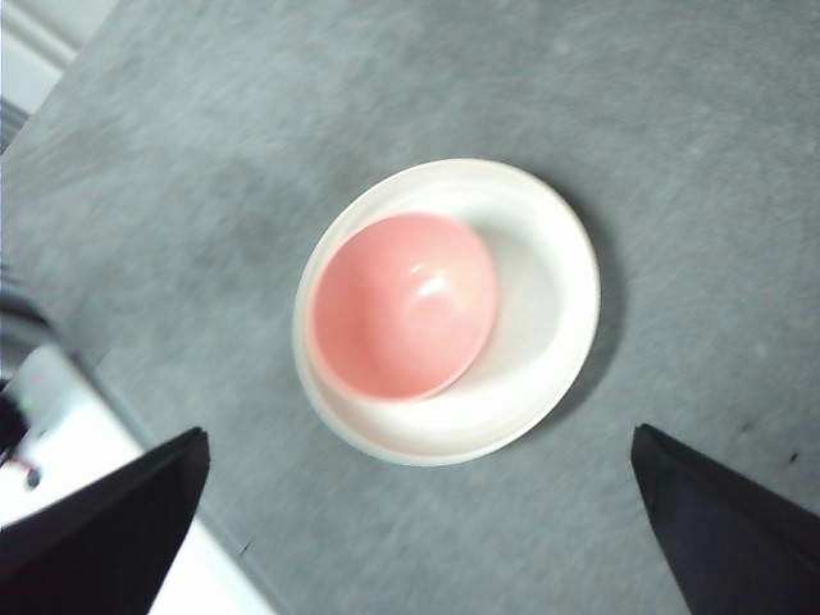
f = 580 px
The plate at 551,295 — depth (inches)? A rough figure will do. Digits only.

14

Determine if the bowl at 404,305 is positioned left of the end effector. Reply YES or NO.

YES

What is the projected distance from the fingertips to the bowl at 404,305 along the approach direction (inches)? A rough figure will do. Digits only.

10

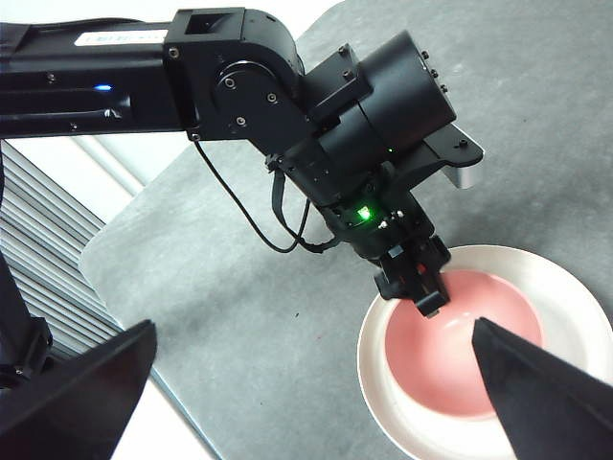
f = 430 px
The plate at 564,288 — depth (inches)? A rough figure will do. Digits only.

14

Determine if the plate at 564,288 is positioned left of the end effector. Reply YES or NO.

NO

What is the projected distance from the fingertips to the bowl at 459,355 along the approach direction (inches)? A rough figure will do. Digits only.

8

